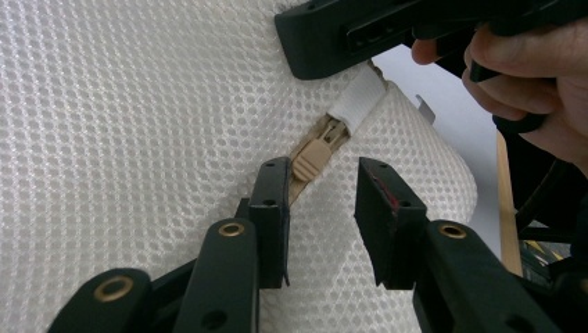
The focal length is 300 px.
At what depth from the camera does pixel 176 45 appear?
0.117 meters

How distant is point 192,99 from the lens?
118 millimetres

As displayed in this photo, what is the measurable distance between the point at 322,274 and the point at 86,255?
0.283ft

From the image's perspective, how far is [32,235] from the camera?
99 millimetres

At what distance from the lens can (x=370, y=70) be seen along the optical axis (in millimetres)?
134

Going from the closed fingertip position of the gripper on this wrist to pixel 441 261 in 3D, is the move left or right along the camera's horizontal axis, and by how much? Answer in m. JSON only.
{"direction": "right", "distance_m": 0.021}

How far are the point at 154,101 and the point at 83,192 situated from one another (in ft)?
0.137

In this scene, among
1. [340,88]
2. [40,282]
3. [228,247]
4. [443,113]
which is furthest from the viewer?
[443,113]

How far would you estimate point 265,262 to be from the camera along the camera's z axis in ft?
0.235

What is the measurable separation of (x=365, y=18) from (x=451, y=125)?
0.613 ft

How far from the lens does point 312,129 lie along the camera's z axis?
0.420ft

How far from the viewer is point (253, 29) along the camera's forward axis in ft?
0.385

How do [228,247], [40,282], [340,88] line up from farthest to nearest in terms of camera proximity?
[340,88] > [40,282] > [228,247]

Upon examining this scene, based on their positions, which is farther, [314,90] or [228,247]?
[314,90]

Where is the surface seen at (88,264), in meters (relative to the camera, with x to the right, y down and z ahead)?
(-0.072, 0.034, 0.104)

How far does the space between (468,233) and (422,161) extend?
0.074 m

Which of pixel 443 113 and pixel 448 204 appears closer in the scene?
pixel 448 204

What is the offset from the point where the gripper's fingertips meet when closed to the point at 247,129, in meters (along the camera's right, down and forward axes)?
(-0.028, -0.022, 0.008)

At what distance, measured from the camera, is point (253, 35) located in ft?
0.387

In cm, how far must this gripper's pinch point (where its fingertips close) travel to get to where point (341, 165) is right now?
2.1

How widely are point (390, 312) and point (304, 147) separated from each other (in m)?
0.077

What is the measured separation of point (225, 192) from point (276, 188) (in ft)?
0.158

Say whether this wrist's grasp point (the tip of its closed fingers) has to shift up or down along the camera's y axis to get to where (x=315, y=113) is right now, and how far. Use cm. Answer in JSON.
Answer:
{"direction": "up", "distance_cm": 3.0}

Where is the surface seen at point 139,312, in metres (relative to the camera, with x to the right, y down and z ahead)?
(-0.026, 0.024, 0.049)

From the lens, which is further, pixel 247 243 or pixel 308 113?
pixel 308 113

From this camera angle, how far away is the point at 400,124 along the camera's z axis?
0.137 m

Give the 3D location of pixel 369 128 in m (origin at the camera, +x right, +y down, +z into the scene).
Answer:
(0.033, -0.017, 0.133)
